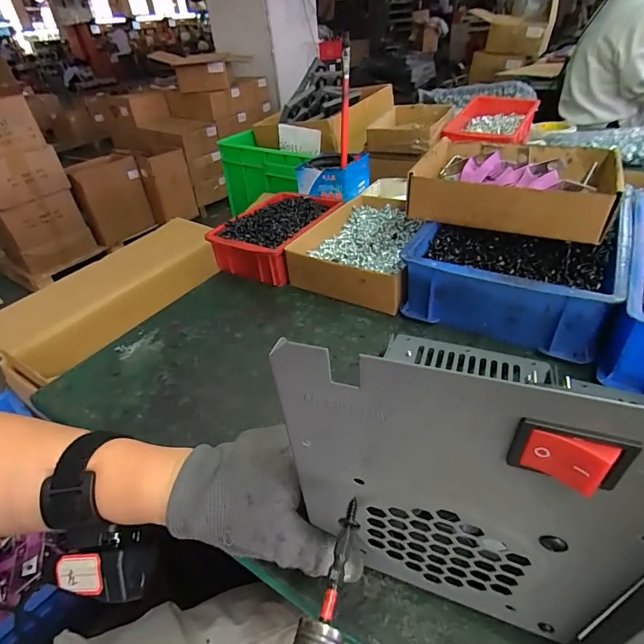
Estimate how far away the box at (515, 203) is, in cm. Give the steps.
Opposite edges: (407, 177), (620, 198)
True size: about 27.6 cm
Size in pixels = sqrt((620 - 407)^2 + (198 - 177)^2) = 214 px
Focal length: about 390 px
Depth = focal length * true size / size in pixels = 390 * 27.6 / 214 = 50.3 cm
